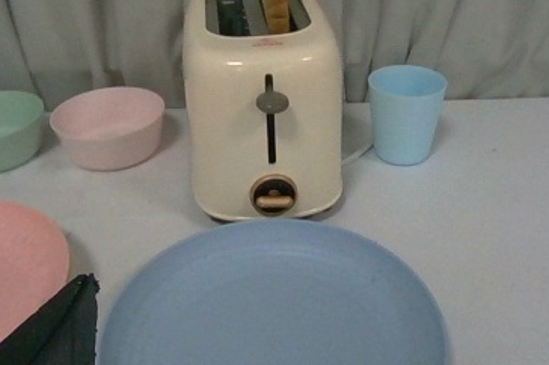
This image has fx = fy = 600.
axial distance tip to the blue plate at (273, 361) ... 19.8 cm
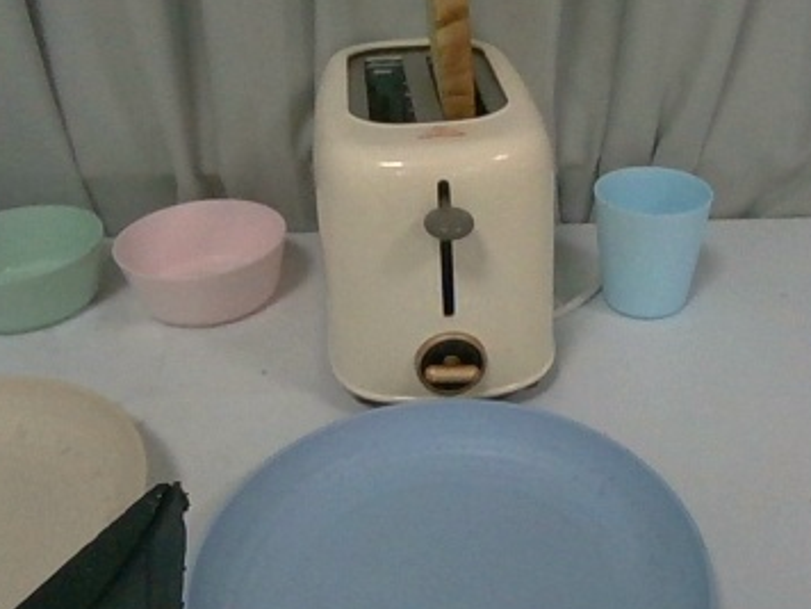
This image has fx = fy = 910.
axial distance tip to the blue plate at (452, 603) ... 20.3 cm
